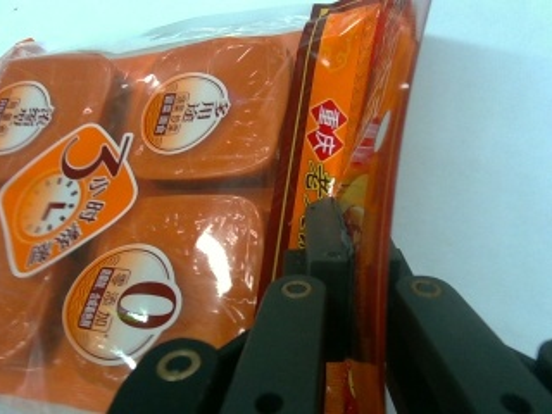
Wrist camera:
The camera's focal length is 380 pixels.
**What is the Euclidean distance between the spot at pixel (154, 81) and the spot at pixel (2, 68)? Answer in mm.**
79mm

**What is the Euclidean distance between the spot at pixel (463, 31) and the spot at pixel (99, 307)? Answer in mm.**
172mm

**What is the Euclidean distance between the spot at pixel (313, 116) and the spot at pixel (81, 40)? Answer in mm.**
156mm

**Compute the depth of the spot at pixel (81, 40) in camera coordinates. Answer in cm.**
20.4cm

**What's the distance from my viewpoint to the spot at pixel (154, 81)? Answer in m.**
0.135m

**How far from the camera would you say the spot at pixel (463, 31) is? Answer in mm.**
150mm

